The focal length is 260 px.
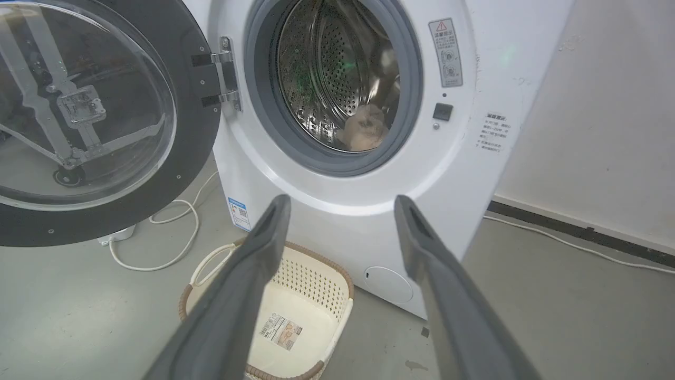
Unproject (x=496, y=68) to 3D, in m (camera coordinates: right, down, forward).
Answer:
(0.183, -0.136, 0.289)

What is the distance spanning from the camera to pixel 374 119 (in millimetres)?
578

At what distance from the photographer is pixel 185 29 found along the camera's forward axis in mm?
418

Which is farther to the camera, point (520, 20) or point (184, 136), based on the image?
point (184, 136)

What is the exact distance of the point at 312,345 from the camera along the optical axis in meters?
0.55

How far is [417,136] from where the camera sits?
0.40m

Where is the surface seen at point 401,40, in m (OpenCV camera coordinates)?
(0.086, -0.194, 0.335)

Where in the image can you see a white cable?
(189,244)

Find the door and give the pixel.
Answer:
[90, 116]

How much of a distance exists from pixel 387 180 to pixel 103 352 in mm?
697

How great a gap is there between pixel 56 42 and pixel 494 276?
988 mm

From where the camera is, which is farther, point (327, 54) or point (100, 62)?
point (327, 54)

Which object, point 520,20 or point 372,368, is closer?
point 520,20

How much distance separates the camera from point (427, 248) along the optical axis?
82mm

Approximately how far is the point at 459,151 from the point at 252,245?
344 mm

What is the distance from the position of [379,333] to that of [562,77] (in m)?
0.80

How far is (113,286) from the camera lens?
2.141 ft

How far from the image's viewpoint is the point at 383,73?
0.74m

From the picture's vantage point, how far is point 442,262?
7.7 cm
